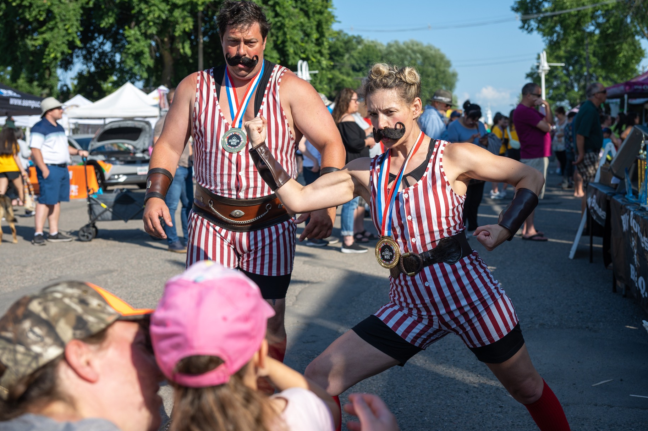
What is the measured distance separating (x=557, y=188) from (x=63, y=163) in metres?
11.7

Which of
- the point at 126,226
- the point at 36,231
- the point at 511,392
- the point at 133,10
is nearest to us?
the point at 511,392

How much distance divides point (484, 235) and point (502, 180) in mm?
309

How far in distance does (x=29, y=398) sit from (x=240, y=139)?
1.79 metres

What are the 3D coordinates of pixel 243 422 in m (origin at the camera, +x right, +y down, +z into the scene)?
(-0.17, 0.44, 1.38)

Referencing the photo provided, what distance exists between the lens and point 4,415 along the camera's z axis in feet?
4.58

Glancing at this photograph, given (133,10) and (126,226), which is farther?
(133,10)

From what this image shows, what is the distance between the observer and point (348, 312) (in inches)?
221

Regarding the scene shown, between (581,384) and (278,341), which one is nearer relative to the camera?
(278,341)

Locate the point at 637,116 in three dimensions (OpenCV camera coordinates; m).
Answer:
(7.70, -2.42, 15.55)

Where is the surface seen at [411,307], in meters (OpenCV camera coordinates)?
(0.35, 0.37, 2.57)

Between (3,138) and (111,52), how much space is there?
23253 millimetres

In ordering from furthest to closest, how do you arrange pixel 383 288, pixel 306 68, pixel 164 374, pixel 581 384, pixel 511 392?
1. pixel 306 68
2. pixel 383 288
3. pixel 581 384
4. pixel 511 392
5. pixel 164 374

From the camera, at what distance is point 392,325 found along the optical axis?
2.55m

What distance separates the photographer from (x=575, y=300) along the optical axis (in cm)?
576

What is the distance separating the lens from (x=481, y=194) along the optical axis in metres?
8.41

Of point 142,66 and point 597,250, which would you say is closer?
point 597,250

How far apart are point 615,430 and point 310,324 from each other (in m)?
2.59

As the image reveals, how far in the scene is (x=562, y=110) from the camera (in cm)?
1935

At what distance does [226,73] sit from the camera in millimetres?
3191

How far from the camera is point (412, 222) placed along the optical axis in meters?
2.54

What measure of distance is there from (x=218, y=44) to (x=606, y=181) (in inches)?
1151

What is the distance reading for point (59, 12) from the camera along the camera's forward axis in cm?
2781
